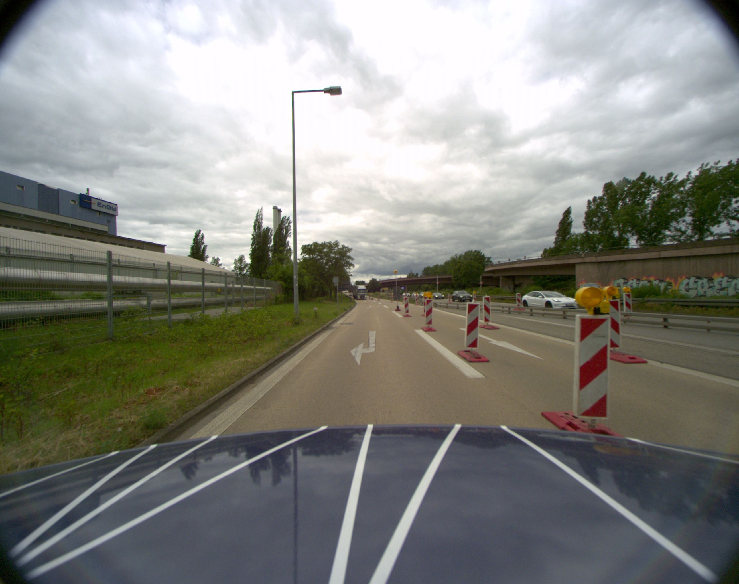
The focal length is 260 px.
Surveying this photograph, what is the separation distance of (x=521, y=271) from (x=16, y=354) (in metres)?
63.2

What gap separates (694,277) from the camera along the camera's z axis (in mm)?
22995

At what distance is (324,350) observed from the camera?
7.93m

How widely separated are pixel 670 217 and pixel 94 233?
130535 millimetres

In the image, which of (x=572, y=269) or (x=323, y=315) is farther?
(x=572, y=269)

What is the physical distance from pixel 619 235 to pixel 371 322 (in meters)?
55.1

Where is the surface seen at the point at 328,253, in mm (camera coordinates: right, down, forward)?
(-6898, -6756, 42518)

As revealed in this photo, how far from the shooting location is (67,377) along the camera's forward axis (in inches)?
194

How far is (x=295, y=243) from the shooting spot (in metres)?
12.2

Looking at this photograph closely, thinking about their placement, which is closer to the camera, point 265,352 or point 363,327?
point 265,352

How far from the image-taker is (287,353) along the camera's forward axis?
7216 millimetres

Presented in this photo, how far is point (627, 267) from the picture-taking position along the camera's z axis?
95.6 ft

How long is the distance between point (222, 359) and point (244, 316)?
26.0 feet

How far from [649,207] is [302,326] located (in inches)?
2211

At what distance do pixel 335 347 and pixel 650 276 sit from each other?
115 feet

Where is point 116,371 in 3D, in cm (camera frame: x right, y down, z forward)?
(-495, 148, 504)

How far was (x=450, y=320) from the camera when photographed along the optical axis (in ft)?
48.6

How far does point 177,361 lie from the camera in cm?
613

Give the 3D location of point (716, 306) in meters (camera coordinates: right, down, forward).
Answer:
(16.28, 0.55, 12.23)

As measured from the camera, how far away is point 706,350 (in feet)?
22.0

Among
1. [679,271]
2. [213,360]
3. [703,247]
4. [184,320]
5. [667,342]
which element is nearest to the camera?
[213,360]

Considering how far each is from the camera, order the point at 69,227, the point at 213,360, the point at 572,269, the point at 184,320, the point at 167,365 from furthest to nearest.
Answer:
the point at 69,227
the point at 572,269
the point at 184,320
the point at 213,360
the point at 167,365

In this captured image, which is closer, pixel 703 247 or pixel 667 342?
pixel 667 342
